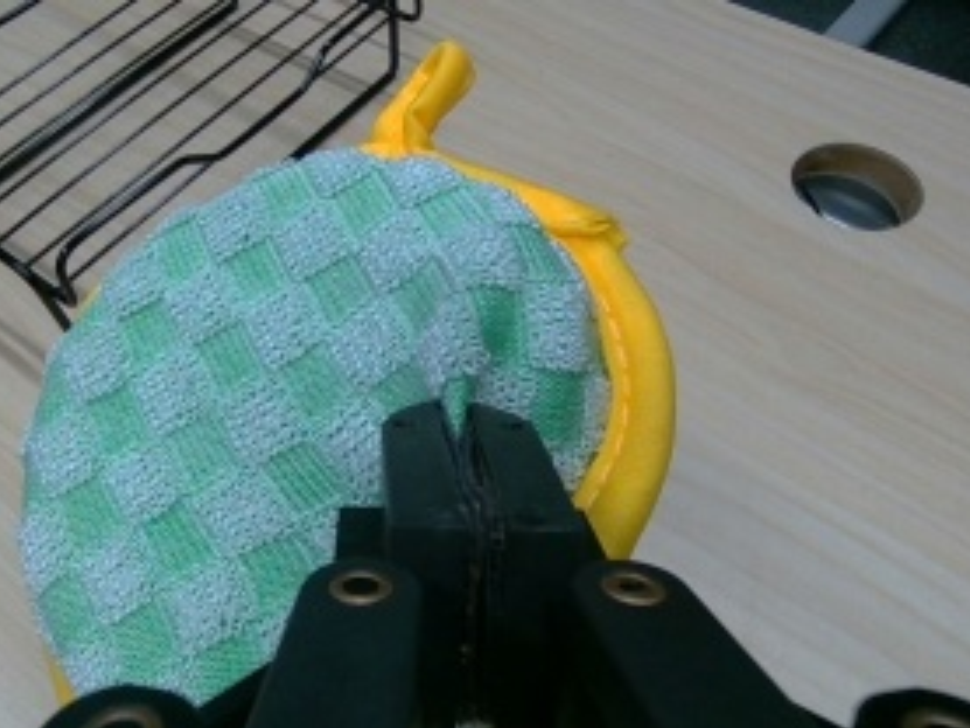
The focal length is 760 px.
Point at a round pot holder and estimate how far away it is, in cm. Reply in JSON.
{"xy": [309, 421], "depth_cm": 11.8}
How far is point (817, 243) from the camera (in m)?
0.293
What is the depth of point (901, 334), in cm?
27.0
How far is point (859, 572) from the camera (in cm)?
22.8
